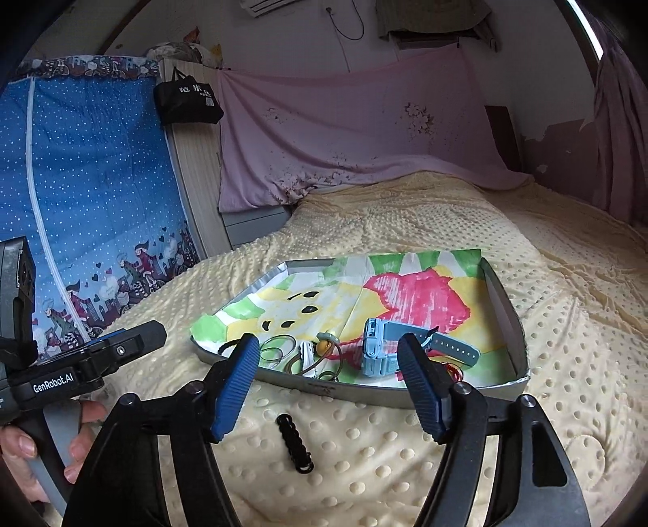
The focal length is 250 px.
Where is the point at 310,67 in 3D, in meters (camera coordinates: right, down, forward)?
(-0.109, -1.412, 1.279)

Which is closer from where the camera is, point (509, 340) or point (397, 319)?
point (509, 340)

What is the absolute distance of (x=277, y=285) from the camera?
0.431 meters

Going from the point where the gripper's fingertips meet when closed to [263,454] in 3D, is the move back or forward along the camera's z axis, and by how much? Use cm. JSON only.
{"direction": "forward", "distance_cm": 2.0}

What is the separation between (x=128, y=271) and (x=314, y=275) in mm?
822

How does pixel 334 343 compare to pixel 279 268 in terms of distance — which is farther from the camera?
pixel 279 268

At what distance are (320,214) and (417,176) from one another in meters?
0.482

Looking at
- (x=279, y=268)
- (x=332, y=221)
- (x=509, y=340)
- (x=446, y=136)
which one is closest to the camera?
(x=509, y=340)

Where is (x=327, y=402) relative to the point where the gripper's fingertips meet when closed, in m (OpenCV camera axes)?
(0.000, 0.074, 0.064)

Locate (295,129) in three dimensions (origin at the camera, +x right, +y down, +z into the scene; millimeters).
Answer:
(-188, -900, 1366)

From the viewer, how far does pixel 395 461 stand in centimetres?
13.6

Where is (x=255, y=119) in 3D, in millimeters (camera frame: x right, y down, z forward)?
(-465, -1022, 1379)

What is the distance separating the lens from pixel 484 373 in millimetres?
174

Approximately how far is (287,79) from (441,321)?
1.787 meters

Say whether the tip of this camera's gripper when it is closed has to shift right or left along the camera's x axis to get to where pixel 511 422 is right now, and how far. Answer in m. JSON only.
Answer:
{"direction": "right", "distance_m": 0.060}

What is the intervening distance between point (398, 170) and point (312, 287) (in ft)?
3.008

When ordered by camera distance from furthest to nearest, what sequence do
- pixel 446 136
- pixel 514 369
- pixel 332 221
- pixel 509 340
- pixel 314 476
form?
pixel 446 136 → pixel 332 221 → pixel 509 340 → pixel 514 369 → pixel 314 476

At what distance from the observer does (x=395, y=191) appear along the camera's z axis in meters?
1.038

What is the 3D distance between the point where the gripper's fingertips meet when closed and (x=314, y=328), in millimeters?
173

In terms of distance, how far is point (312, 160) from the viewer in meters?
1.297

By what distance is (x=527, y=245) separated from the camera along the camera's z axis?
1.273 ft

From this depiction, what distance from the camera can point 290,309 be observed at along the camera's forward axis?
0.359 m

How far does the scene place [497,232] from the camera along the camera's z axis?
44.3cm

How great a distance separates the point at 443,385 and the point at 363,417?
13.1cm

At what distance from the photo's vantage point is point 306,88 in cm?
132.0

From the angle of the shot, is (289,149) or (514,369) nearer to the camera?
(514,369)

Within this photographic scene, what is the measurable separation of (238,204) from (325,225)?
75.5 cm
